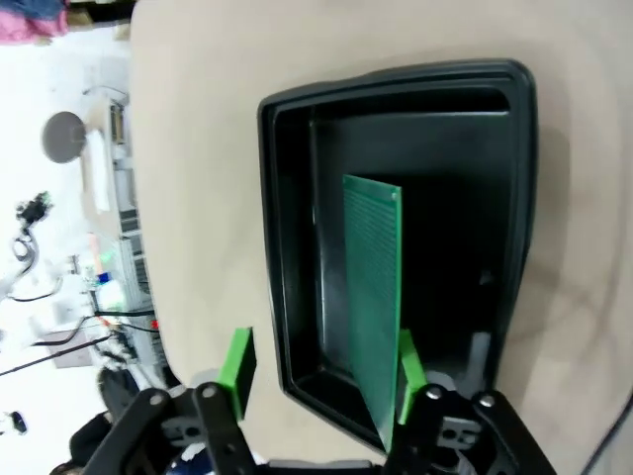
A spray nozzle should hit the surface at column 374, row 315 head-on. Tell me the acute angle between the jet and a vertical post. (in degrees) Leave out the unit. 36
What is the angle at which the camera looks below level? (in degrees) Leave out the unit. 43
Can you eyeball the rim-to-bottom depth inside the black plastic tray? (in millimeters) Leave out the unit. 29
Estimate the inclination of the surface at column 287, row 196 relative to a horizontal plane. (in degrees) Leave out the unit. 85
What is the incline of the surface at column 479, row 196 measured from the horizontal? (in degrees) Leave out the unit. 1
